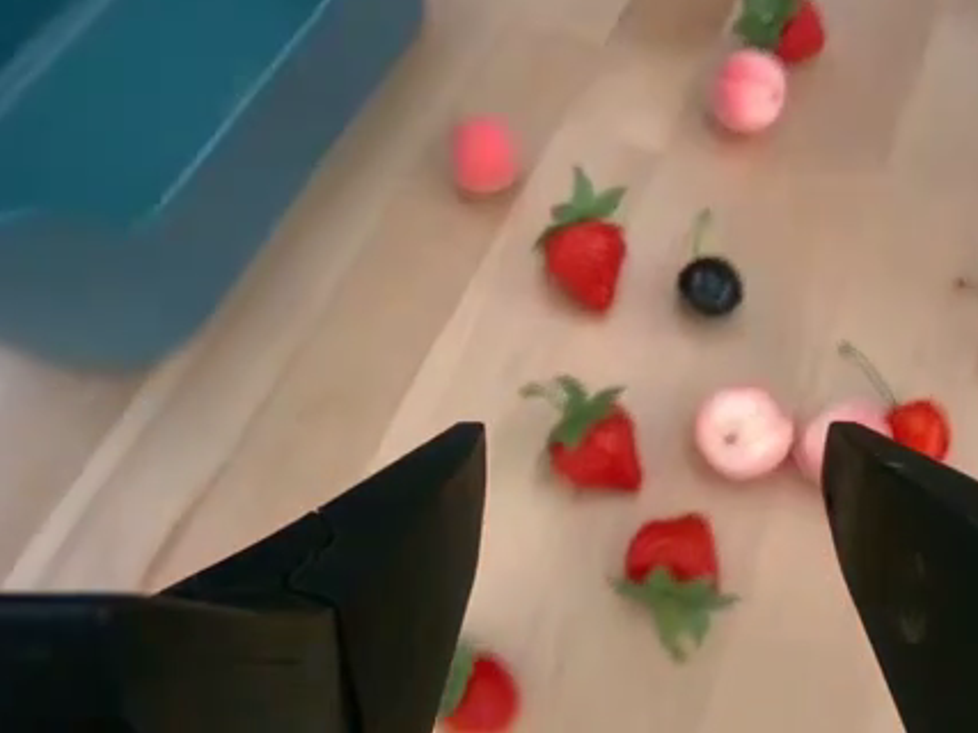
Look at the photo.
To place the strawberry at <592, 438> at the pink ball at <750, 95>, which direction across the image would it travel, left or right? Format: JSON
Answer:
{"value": "right"}
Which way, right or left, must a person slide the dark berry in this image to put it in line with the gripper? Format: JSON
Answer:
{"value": "left"}
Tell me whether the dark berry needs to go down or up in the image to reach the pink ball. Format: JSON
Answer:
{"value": "up"}
